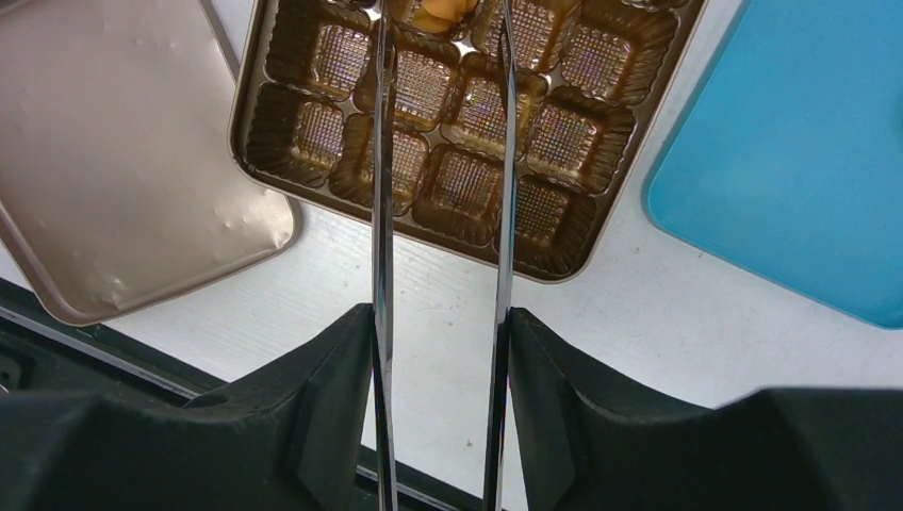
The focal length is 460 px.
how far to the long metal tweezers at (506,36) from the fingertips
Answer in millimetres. It measures 154 millimetres.
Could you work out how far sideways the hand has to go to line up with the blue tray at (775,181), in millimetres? Something like 190 millimetres right.
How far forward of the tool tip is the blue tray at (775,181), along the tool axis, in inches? Estimated 4.6 inches.
